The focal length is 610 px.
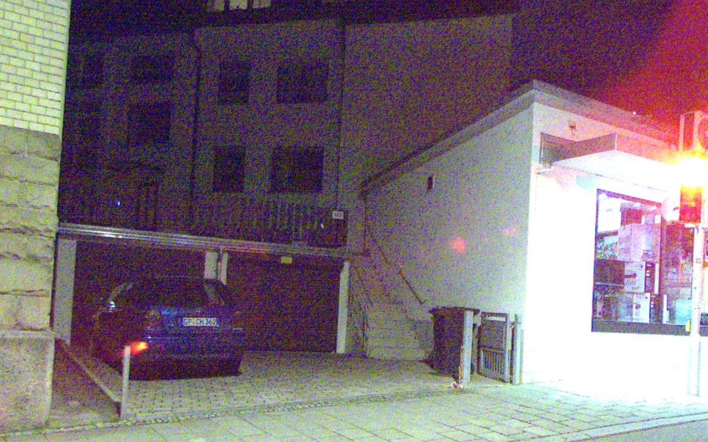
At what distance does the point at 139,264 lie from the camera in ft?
39.8

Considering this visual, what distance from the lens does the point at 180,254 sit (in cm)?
1246

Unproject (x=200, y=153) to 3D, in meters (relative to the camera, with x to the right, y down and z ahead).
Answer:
(-4.89, -2.06, 19.36)

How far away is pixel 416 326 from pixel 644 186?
4.91m

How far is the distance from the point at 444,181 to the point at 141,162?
36.7 feet

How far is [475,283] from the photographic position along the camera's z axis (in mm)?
10321

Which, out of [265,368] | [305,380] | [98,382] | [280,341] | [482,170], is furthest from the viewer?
[280,341]

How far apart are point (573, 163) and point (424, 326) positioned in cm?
431

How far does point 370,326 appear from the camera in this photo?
12.6 meters

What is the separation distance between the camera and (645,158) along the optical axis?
29.4ft

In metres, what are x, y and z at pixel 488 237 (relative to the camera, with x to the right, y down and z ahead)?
(2.21, 0.28, 10.06)

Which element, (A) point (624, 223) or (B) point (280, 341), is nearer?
(A) point (624, 223)

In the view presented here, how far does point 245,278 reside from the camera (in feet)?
42.3

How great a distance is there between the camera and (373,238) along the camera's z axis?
618 inches

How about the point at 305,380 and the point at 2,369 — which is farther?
the point at 305,380

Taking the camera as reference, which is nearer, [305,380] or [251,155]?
[305,380]

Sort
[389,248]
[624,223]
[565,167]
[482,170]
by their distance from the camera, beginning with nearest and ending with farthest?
[565,167] < [482,170] < [624,223] < [389,248]

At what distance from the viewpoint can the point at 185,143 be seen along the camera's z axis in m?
19.1

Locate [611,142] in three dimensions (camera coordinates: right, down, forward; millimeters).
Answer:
(3442, -998, 8422)

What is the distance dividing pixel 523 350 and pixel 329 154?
1075 centimetres

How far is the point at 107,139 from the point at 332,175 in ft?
24.9

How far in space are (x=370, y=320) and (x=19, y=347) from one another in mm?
8468

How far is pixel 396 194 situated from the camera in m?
14.5
